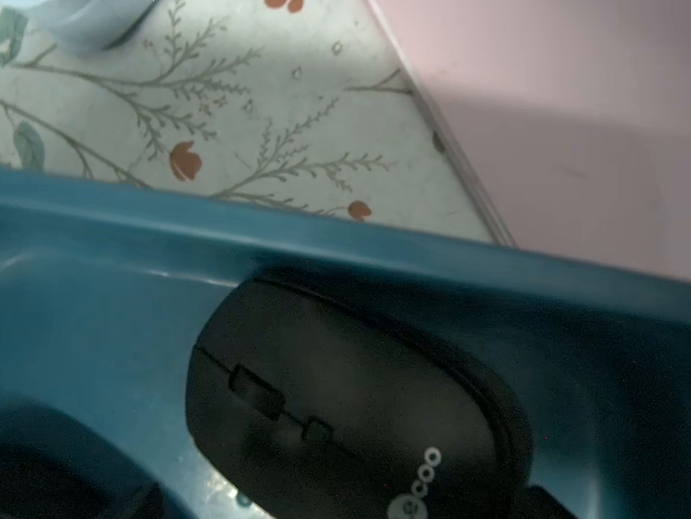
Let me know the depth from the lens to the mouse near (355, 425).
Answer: ~9.6 cm
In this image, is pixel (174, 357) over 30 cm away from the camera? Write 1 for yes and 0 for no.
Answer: 0
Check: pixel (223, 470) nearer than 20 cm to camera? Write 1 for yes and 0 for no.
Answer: 1
